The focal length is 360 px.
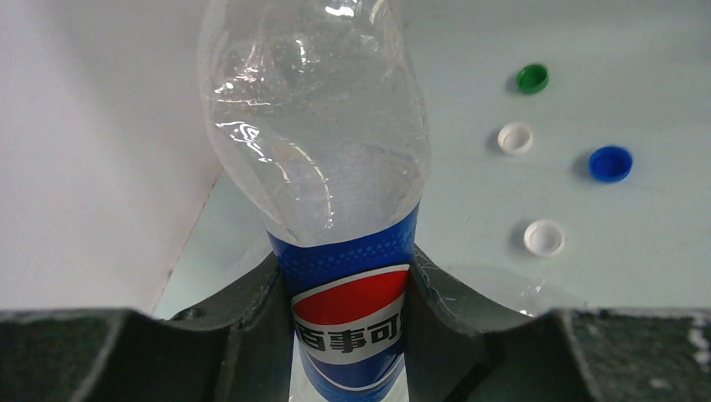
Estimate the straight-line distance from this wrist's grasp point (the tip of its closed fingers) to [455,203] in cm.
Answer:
25.0

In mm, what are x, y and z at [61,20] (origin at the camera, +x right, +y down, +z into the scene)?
(-382, -234, 461)

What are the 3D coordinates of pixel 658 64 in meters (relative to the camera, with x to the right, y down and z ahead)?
(0.264, -0.120, 0.313)

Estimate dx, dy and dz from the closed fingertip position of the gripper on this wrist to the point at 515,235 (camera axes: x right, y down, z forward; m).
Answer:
(0.148, 0.014, 0.183)

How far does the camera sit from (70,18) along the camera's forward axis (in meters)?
0.466

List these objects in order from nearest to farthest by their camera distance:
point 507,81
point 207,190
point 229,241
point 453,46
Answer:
point 507,81
point 453,46
point 229,241
point 207,190

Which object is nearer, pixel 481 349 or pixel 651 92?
pixel 481 349

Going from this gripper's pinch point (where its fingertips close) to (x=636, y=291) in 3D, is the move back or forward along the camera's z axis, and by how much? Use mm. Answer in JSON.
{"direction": "forward", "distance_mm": 121}

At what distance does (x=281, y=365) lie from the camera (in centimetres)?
8.7

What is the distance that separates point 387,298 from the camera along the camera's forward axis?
104 millimetres

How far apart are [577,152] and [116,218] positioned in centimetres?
63.0

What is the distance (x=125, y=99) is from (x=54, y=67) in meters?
0.085

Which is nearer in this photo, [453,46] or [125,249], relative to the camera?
[453,46]

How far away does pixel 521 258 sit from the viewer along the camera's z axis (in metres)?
0.322

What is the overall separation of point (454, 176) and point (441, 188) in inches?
0.76

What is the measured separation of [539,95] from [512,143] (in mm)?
58

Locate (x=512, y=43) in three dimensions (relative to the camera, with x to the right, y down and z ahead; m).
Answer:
(0.173, -0.178, 0.401)

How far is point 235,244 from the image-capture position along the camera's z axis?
558 millimetres

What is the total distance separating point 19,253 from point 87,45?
29.7 cm

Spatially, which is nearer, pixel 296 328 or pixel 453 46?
pixel 296 328

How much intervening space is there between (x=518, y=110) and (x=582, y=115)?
58 mm

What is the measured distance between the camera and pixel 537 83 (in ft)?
1.201

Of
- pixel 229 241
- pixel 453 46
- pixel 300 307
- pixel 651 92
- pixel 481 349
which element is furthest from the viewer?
pixel 229 241

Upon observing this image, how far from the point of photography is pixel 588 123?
329mm

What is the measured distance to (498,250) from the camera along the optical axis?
1.101 ft

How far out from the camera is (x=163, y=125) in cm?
58.1

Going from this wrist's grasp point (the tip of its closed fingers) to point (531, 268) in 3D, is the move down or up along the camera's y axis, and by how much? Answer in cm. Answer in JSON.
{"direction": "down", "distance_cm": 4.1}
